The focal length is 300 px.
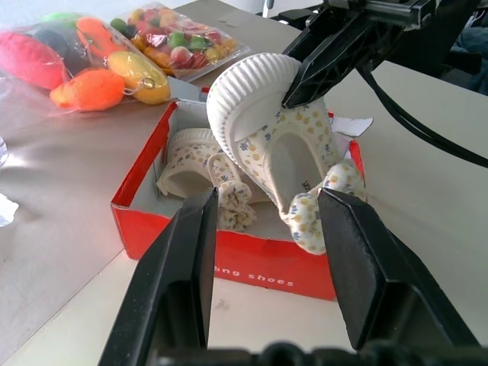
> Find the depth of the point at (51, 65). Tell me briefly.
Depth: 32.3 centimeters.
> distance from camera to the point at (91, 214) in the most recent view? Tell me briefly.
Somewhere near 27.2 centimeters.
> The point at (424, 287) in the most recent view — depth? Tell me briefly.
About 6.1 centimeters.
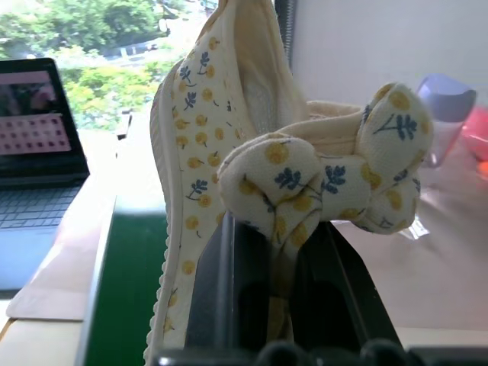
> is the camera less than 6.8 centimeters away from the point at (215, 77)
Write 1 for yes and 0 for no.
0
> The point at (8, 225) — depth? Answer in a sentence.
It's about 46.2 centimeters away.
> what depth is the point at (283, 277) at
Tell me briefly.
Close to 6.9 centimeters.
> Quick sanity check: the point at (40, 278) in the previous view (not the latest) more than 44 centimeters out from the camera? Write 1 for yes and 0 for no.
0
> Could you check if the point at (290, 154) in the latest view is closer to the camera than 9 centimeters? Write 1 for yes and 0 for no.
1
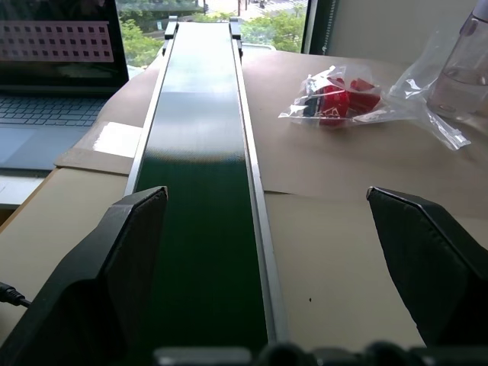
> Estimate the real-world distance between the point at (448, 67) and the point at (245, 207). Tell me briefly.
~36.0 centimeters
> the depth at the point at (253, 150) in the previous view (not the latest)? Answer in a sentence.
That's 6.1 centimeters.
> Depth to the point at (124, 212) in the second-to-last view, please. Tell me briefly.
34.9 centimeters or so.
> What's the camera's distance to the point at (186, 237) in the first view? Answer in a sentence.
I'd say 6.9 centimeters.
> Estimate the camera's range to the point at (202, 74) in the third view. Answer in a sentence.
I'd say 34.3 centimeters.
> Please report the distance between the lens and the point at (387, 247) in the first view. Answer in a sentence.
Its depth is about 6.6 centimeters.
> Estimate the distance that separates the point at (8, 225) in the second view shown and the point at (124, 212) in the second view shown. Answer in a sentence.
My estimate is 25.6 centimeters.
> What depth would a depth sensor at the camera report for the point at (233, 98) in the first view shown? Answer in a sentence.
I'd estimate 16.3 centimeters.
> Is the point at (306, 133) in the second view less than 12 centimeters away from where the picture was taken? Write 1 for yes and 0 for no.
1
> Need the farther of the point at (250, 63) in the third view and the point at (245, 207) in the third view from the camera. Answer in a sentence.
The point at (250, 63) in the third view is the farther one.
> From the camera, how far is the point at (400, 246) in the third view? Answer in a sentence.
The camera is 8.3 centimeters from the point at (400, 246) in the third view.
